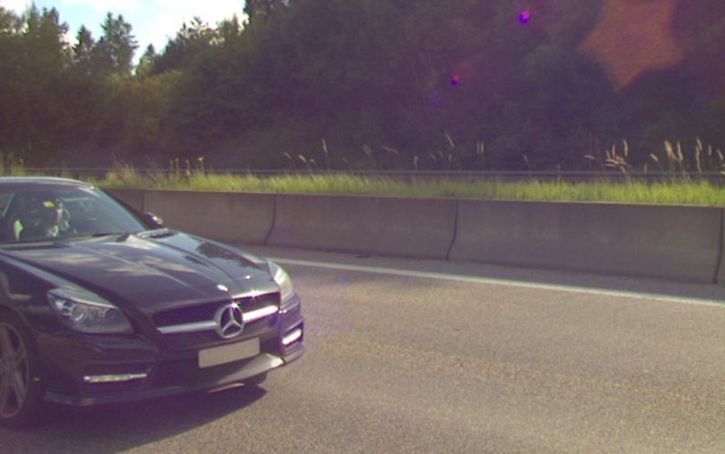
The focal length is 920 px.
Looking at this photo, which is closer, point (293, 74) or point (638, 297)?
point (638, 297)

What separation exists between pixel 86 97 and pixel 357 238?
5495 cm

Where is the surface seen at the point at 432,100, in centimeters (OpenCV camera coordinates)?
(290, -508, 3772)

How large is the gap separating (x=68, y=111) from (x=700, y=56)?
151 ft

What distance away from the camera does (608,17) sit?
32.4 metres

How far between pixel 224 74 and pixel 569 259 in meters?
43.4

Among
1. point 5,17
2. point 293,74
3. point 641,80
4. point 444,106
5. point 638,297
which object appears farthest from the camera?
point 5,17

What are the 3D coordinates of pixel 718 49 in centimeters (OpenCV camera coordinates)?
(1132, -547, 2874)

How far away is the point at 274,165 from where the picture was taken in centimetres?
4535

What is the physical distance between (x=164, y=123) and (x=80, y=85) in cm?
843

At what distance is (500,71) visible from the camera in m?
37.1

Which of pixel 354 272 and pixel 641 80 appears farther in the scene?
pixel 641 80

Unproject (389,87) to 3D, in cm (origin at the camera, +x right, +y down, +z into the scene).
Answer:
(118, -593, 3963)

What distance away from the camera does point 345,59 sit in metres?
42.0

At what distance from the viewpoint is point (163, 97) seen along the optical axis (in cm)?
5805

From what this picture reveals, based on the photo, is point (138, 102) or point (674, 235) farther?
point (138, 102)

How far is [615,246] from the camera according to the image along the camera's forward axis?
10.6 metres

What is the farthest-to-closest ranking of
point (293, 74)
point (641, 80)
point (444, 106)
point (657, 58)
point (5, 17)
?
point (5, 17) > point (293, 74) > point (444, 106) > point (641, 80) > point (657, 58)

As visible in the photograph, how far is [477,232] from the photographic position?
11.9 metres

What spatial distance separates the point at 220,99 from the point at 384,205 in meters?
40.5

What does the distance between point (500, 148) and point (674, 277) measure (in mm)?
25959

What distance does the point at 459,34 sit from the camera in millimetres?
35467

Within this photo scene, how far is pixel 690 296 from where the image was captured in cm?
902
